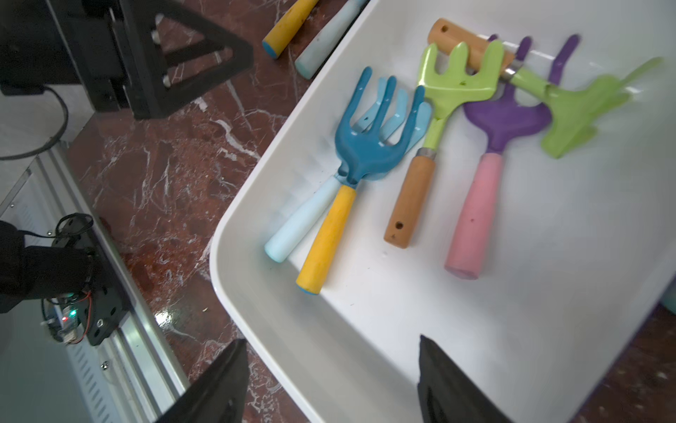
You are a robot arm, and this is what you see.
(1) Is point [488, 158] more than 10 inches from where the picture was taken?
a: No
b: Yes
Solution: a
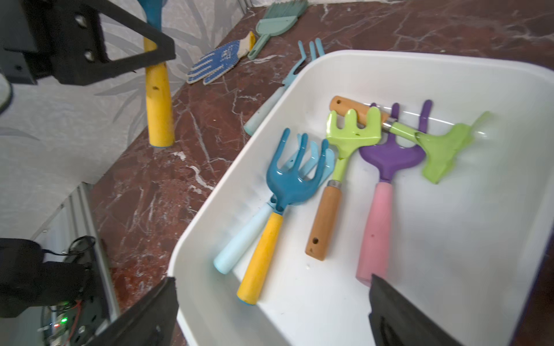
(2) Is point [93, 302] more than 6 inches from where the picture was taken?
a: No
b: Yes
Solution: b
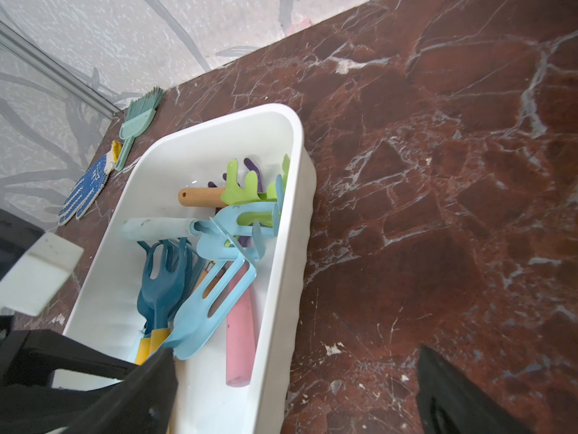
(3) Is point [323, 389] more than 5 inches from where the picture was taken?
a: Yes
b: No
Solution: a
